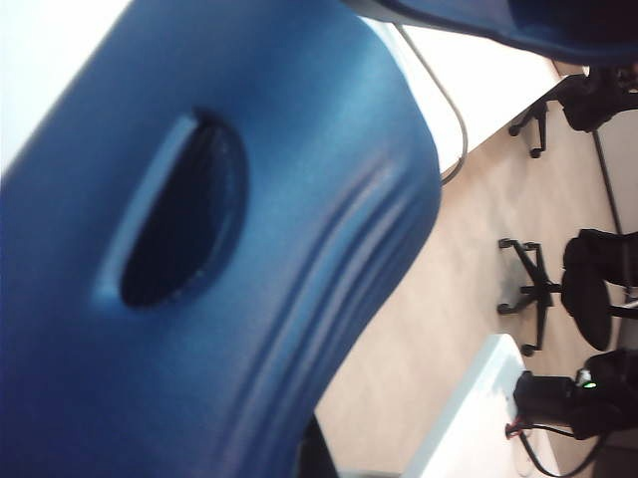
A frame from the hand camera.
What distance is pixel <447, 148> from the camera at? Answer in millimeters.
550 mm

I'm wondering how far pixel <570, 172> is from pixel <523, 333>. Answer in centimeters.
198.8 cm

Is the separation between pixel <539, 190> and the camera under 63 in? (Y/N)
N

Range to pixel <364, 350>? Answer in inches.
66.3 in

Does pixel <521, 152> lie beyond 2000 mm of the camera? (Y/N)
Y

